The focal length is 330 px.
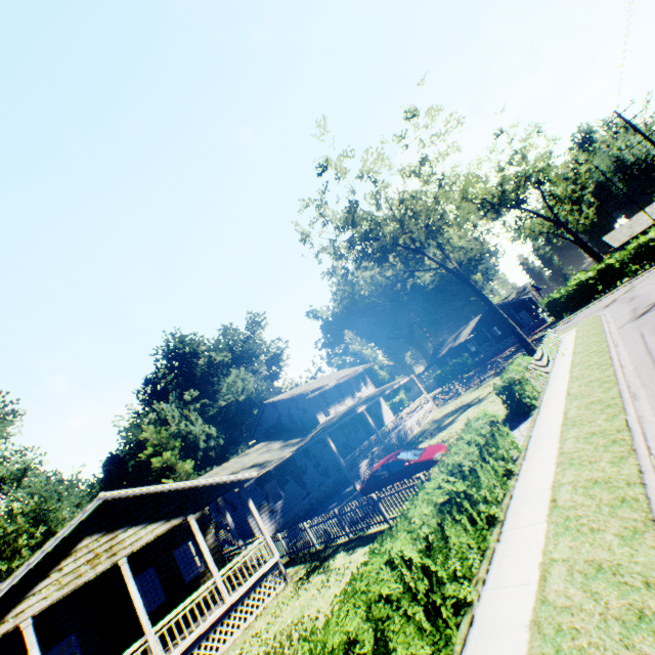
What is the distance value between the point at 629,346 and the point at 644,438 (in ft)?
31.3

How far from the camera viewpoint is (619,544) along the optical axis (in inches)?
215

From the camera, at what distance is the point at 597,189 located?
236 ft

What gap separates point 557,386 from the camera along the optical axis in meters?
15.8

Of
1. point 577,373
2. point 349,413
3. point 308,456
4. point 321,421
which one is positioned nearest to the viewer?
point 577,373

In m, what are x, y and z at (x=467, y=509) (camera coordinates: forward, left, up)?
(8.77, -3.74, -4.87)

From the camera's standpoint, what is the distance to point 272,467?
24.7 m

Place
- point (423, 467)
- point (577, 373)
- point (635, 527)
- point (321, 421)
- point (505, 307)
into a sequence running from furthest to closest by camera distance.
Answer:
point (505, 307) → point (321, 421) → point (577, 373) → point (423, 467) → point (635, 527)

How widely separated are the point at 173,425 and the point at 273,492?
2230 cm

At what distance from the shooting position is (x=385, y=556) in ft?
21.3

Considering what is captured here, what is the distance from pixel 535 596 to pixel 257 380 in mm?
39050

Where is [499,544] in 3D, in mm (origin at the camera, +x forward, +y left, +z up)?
(7395, -3894, -4910)

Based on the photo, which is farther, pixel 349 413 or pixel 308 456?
pixel 308 456

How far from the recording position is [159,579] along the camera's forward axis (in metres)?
15.3

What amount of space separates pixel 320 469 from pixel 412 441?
792cm

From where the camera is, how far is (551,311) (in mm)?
41188

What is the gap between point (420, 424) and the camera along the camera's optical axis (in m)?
32.3

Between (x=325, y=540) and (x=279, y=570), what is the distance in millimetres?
2325

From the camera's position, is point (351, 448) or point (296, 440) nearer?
point (296, 440)

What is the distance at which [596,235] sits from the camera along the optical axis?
3031 inches

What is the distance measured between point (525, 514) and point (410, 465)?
23.5ft

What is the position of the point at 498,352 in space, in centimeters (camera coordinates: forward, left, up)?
(5066, -2652, -388)

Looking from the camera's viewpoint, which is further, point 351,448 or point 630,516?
point 351,448
